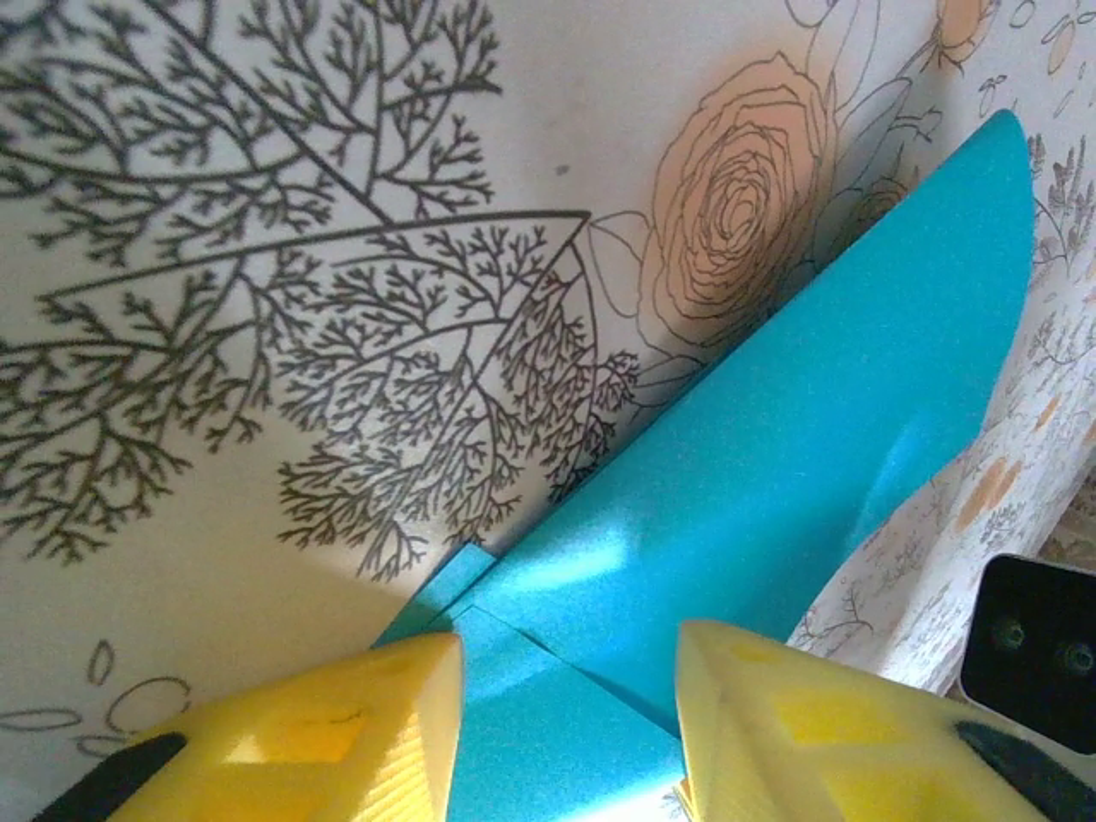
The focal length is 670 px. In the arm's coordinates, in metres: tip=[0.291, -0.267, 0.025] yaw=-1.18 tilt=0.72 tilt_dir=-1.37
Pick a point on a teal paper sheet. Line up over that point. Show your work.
Teal paper sheet: pixel (725, 518)
Where the gripper would land: (540, 631)
Offset right in the picture: about 0.033 m
Offset up in the picture: about 0.008 m
Picture right, in the arm's axes = (cos(yaw), sin(yaw)) = (cos(-1.18), sin(-1.18)) = (0.381, -0.925)
Picture up, in the arm's axes = (-sin(yaw), cos(yaw)) = (0.925, 0.381)
Move = offset right * picture right + offset up * picture up = 0.033 * (0.381, -0.925) + 0.008 * (0.925, 0.381) = (0.020, -0.027) m
Goal = tip + move = (0.291, -0.267) + (0.020, -0.027) = (0.311, -0.294) m
Length of the move = sqrt(0.020^2 + (-0.027)^2) = 0.034 m
Lined up already (within 0.02 m)? 0.034 >= 0.02, so no
